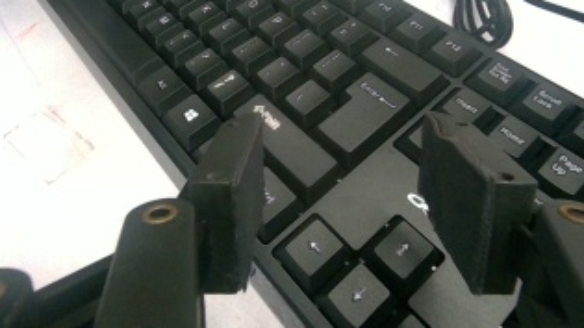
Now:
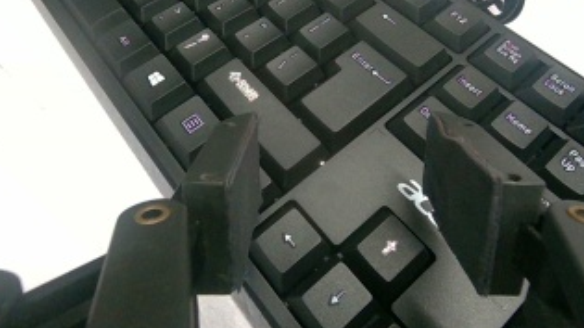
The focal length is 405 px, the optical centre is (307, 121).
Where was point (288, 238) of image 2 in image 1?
[313, 245]
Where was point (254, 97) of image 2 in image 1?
[277, 126]
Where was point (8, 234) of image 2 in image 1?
[68, 257]
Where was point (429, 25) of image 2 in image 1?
[427, 54]
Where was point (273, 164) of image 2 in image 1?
[296, 182]
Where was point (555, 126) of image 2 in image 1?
[545, 136]
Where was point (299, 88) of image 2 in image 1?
[316, 116]
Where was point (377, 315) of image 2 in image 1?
[395, 309]
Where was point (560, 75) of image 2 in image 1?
[548, 90]
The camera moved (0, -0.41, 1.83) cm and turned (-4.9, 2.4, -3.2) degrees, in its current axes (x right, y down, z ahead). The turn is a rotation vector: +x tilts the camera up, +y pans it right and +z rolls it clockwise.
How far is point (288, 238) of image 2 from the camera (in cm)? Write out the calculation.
In image 1: (313, 245)
Lens distortion: small
Without the rotation = (313, 245) rotated by (4.9, -2.4, 3.2) degrees = (290, 208)
Parallax in y = 208 − 238 = -30 px
Pixels from centre = 208 − 121 = 87 px
Depth = (focal length × move down − pixels from centre × move ahead) ÷ parallax = (405 × (-0.41) − 87 × 1.83) ÷ (-30) = (-166.05 − 159.21) ÷ (-30) = -325.26 ÷ (-30) = 10.8 cm
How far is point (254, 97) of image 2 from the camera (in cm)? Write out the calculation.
In image 1: (277, 126)
Lens distortion: small
Without the rotation = (277, 126) rotated by (4.9, -2.4, 3.2) degrees = (261, 89)
Parallax in y = 89 − 97 = -8 px, too small to triangulate
Depth by eye ≈ 13.3 cm
